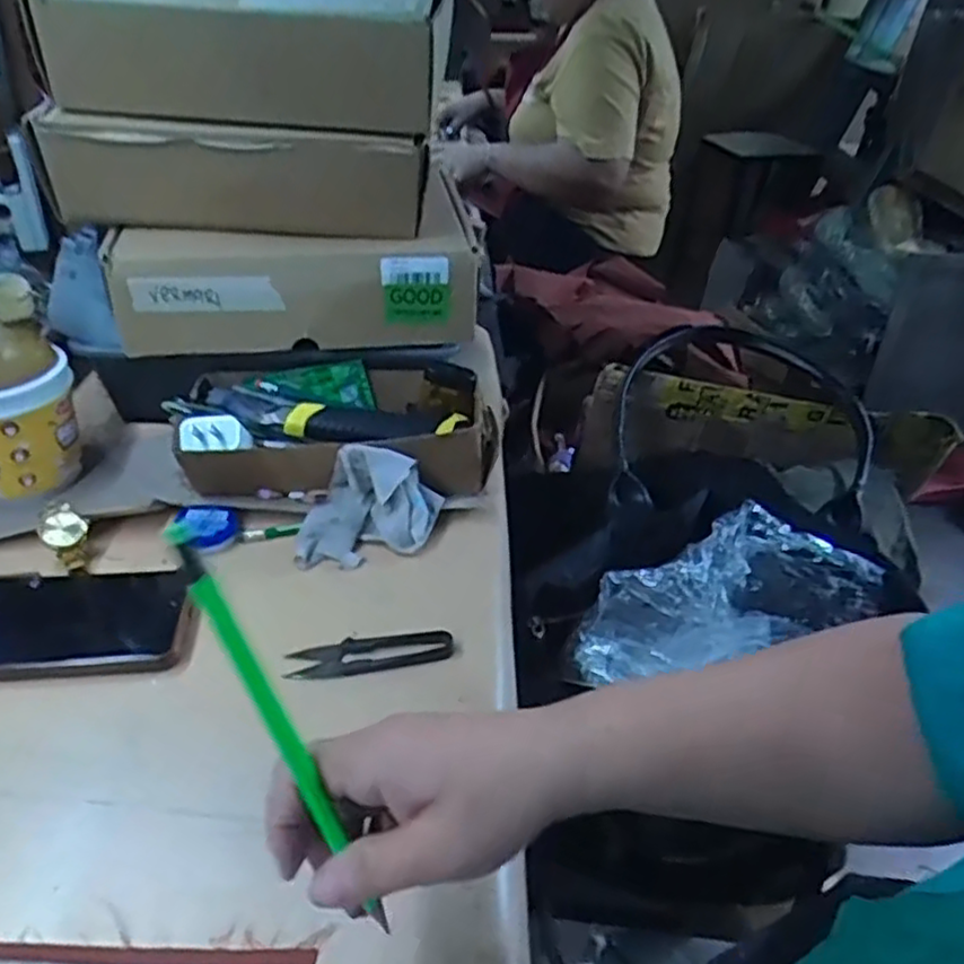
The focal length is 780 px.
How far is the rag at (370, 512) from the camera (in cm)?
53.5
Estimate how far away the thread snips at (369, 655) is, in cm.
46.0
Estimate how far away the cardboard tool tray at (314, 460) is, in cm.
58.6
